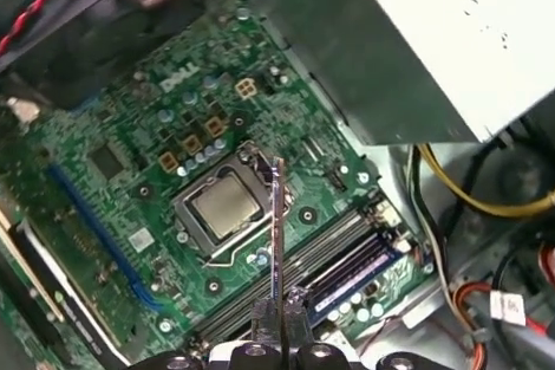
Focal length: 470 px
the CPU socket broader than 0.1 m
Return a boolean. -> False
